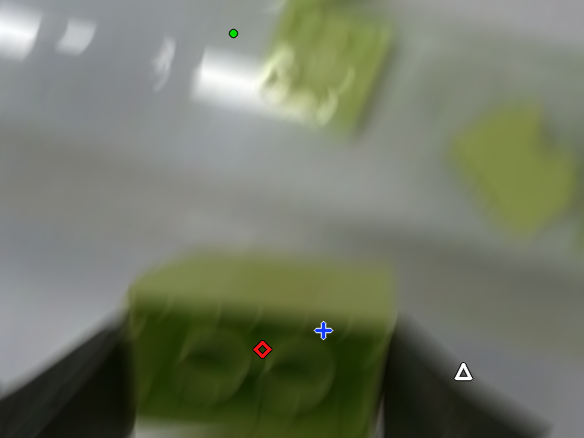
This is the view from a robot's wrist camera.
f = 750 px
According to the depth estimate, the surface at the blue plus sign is 13.3 cm from the camera.
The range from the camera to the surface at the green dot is 23.1 cm.
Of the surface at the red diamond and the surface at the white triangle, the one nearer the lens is the surface at the red diamond.
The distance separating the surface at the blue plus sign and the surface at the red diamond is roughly 1.1 cm.
